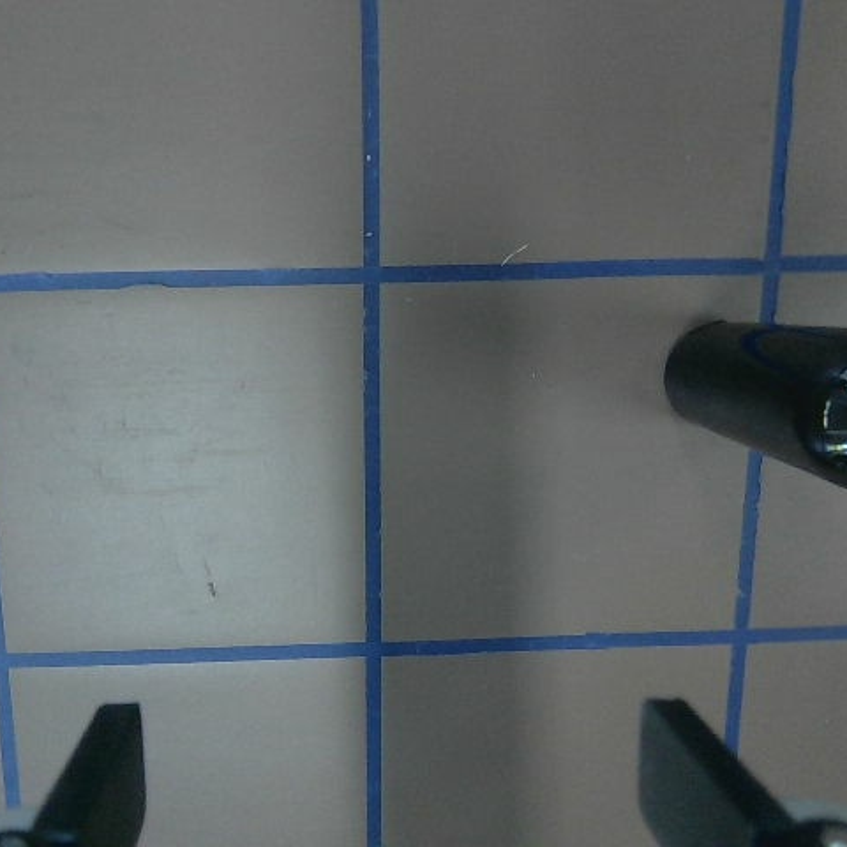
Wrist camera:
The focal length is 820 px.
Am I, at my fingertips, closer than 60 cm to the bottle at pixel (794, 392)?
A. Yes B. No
A.
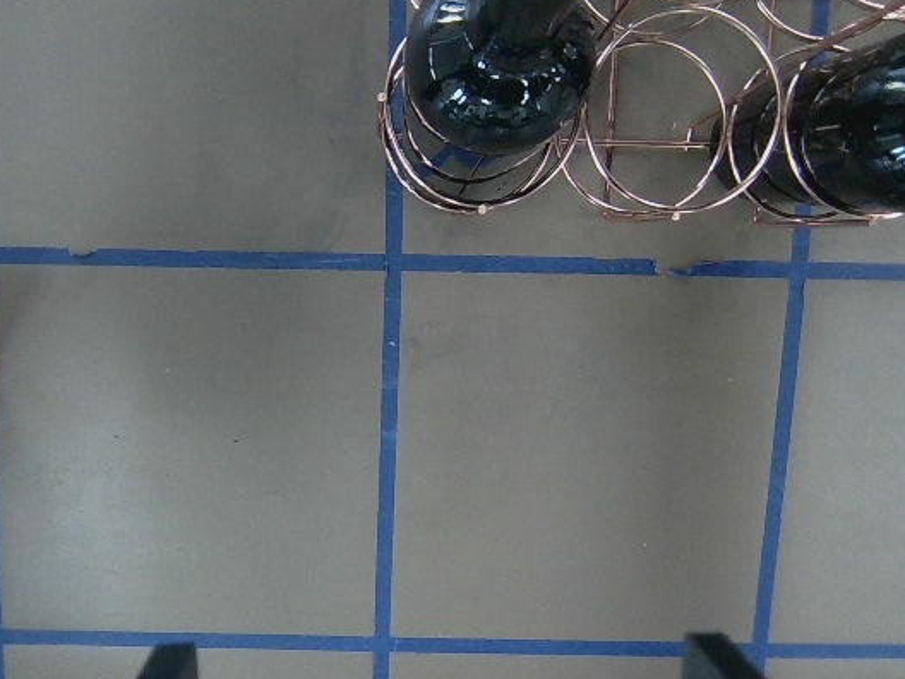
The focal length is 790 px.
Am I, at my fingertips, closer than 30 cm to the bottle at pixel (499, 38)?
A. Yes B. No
A.
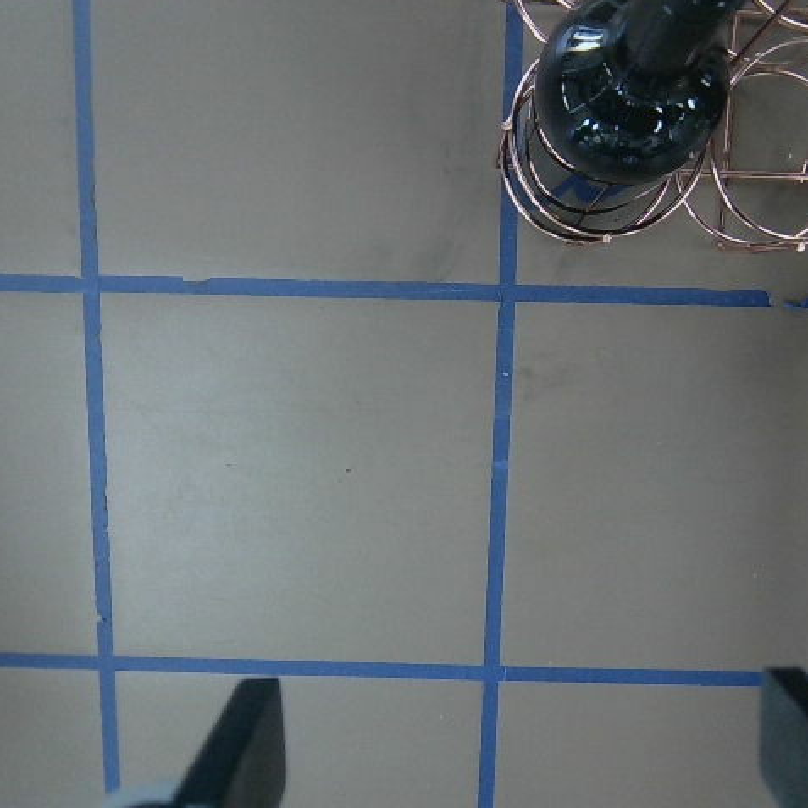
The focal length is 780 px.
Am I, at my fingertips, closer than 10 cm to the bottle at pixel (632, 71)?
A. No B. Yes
A.
